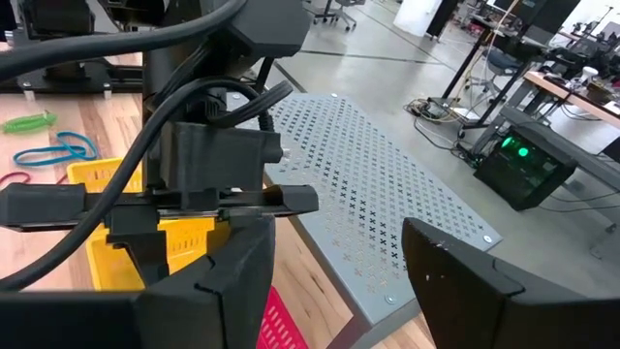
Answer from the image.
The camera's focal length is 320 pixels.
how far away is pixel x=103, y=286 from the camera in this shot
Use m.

0.29 m.

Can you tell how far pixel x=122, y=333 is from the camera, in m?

0.04 m.

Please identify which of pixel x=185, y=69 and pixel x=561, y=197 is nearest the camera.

Pixel x=185, y=69.

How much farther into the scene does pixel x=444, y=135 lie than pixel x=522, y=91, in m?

0.49 m.

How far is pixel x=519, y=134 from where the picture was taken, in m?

2.48 m.

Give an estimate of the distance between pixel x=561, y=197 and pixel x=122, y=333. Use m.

3.82 m.

